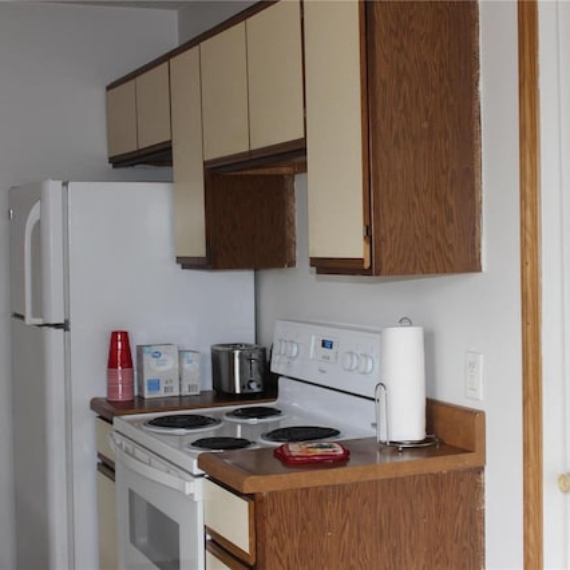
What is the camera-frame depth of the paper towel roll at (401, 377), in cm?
261.7
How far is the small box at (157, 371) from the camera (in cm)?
356.4
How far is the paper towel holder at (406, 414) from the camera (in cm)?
265.8
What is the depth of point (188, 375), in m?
3.611
